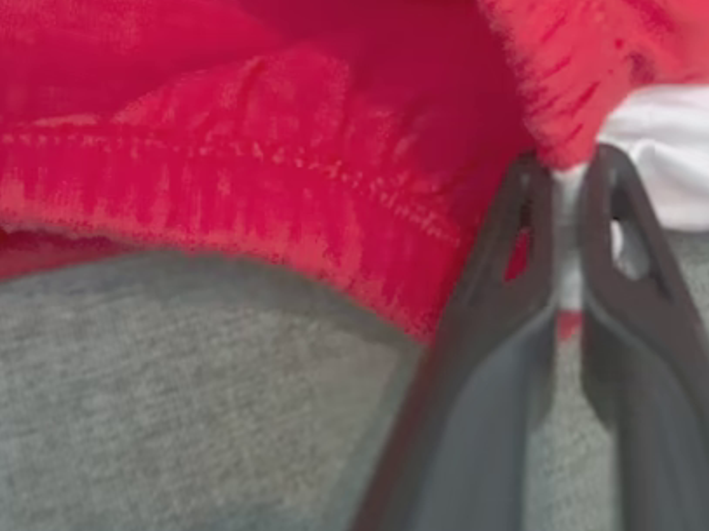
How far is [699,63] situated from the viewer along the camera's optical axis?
115mm

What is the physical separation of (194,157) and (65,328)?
1.02 inches

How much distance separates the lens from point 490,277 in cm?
8.5

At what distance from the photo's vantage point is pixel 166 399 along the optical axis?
116 mm

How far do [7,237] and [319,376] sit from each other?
0.137ft

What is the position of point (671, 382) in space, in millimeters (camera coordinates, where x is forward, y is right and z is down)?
(71, 27, 10)

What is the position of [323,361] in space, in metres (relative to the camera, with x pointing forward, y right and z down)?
(0.119, -0.004, 0.012)

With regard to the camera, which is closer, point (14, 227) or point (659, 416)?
point (659, 416)

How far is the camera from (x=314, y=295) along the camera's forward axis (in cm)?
12.0

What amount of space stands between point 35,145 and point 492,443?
0.231ft

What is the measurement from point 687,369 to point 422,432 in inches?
0.91

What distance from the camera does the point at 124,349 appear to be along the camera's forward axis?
0.12 m

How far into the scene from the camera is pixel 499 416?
7.2cm

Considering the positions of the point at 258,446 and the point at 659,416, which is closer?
the point at 659,416

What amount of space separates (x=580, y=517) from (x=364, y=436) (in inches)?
1.28

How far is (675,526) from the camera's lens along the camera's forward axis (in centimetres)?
6.3

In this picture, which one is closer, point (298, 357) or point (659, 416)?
point (659, 416)

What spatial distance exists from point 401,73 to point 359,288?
0.03m

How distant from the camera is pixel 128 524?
114 mm

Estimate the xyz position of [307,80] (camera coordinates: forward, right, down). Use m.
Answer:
(0.115, -0.006, -0.025)

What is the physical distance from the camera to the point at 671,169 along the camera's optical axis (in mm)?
114
